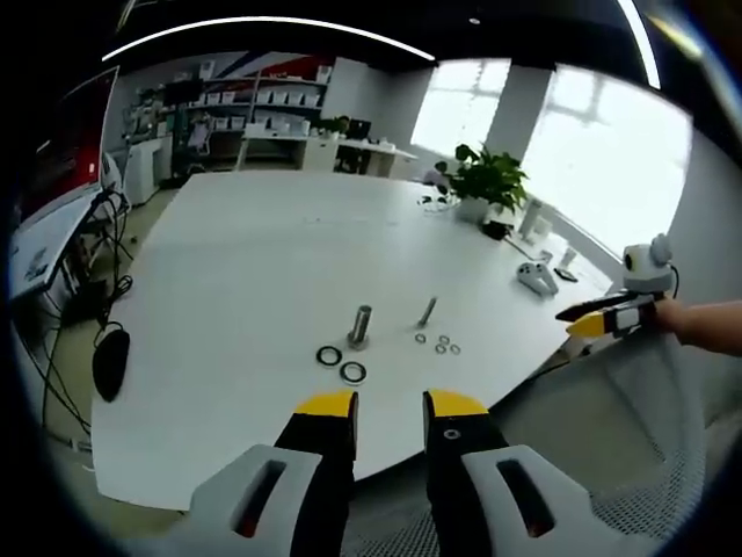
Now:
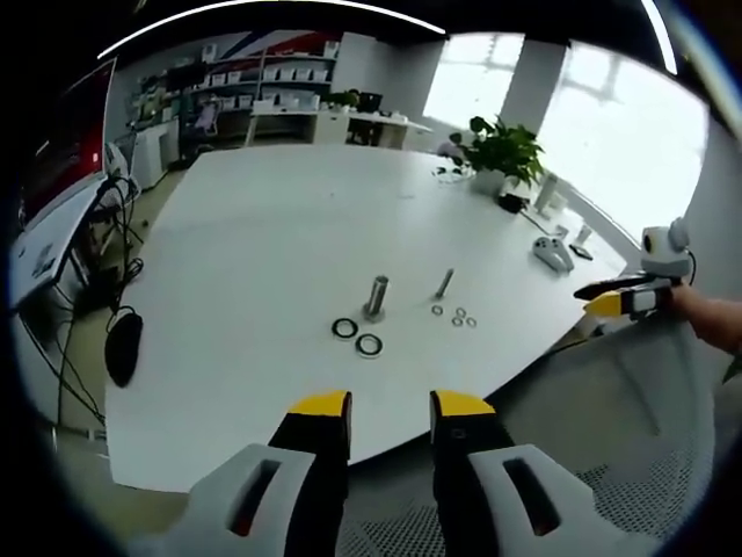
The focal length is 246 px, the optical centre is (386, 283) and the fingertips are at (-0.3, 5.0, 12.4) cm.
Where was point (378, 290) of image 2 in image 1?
[362, 319]
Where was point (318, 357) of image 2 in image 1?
[302, 384]
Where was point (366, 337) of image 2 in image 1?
[350, 365]
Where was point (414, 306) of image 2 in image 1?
[398, 335]
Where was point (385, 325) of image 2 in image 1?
[369, 353]
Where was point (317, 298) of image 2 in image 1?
[302, 326]
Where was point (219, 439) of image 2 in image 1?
[204, 458]
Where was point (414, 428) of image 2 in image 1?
[406, 449]
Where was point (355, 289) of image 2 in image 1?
[339, 316]
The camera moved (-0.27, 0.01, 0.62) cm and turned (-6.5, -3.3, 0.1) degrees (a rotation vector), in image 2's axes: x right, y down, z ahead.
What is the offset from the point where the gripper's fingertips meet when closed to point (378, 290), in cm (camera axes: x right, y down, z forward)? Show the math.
Same point in image 1: (362, 319)
Lens distortion: small
Without the rotation = (362, 319) rotated by (6.5, 3.3, -0.1) degrees = (376, 291)
Disparity in x = 376 - 378 = -2 px, too small to triangulate
Estimated depth ≈ 31.2 cm
Right of the camera = (x - centre x) × depth / focal length = (378 - 386) × 31.2 / 246 = -1.0 cm
Down from the camera = (y - centre y) × depth / focal length = (290 - 283) × 31.2 / 246 = 0.9 cm
From the fingertips = (right, down, depth) - fingertips = (-1.0, 0.9, 31.2) - (-0.3, 5.0, 12.4) = (-0.7, -4.1, 18.8) cm
Would the fingertips close on that exact spot? no
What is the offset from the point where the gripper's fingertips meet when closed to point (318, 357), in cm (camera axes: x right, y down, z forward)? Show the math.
Same point in image 1: (302, 384)
Lens distortion: small
Without the rotation = (302, 384) rotated by (6.5, 3.3, -0.1) degrees = (321, 351)
Disparity in y = 351 - 357 = -6 px, too small to triangulate
Estimated depth ≈ 28.5 cm
Right of the camera ≈ -8.4 cm
Down from the camera ≈ 9.1 cm
From the fingertips = (right, down, depth) - fingertips = (-8.4, 9.1, 28.5) - (-0.3, 5.0, 12.4) = (-8.1, 4.1, 16.1) cm
Would the fingertips close on that exact spot? no
